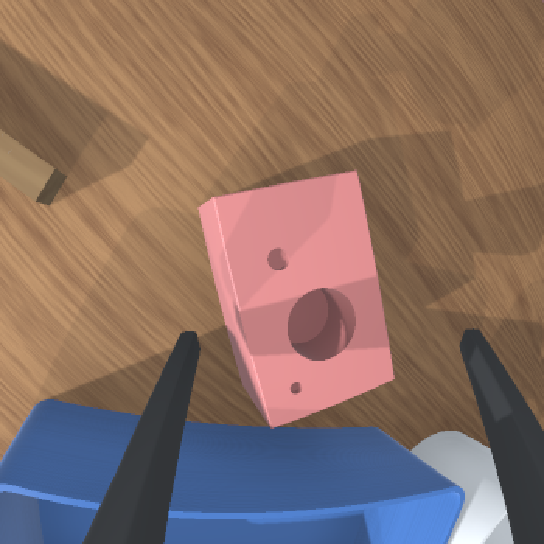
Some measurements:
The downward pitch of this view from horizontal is 72°.
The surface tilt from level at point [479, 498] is 90°.
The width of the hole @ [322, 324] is 3 centimeters.
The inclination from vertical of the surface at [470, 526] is 0°.
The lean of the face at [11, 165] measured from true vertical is 90°.
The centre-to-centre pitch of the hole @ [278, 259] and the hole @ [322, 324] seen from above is 3 centimeters.
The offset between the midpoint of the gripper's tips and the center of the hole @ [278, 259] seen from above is 3 centimeters.
